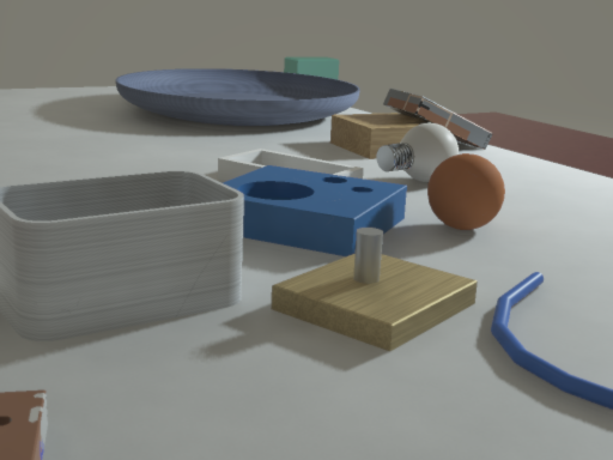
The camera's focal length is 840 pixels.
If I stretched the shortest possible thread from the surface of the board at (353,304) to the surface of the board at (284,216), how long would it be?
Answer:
18 millimetres
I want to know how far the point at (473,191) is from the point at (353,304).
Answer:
139 millimetres
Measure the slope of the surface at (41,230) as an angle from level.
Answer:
90 degrees
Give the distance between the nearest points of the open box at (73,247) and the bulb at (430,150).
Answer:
183 millimetres
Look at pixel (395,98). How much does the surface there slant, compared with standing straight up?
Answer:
24 degrees
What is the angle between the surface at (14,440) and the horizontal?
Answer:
0 degrees
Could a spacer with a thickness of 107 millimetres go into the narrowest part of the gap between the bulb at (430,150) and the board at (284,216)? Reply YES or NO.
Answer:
NO
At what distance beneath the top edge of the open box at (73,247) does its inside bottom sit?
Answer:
40 millimetres
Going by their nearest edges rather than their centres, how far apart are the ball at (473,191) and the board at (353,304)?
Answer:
74 millimetres
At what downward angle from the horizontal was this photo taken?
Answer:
17 degrees
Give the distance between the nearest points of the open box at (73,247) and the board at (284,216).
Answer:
48 millimetres
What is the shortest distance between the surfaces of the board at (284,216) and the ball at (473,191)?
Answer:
12 millimetres
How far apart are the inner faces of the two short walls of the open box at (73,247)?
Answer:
83 millimetres
